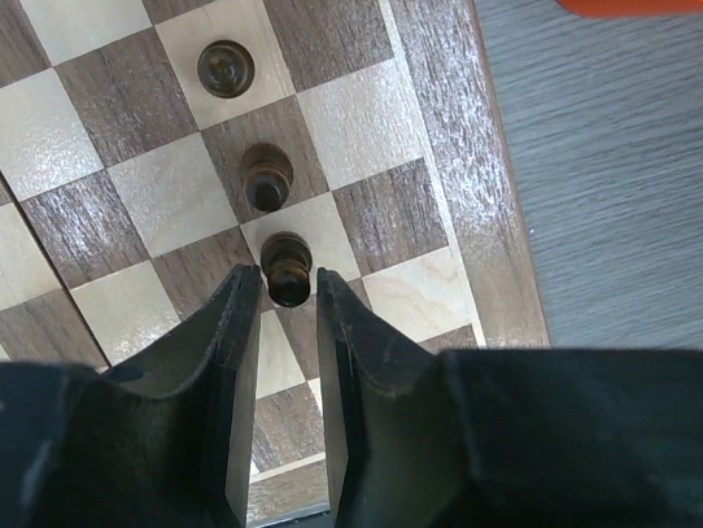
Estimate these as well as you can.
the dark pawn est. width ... 14 millimeters
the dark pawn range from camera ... 147 millimeters
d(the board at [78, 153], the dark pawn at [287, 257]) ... 67 millimeters
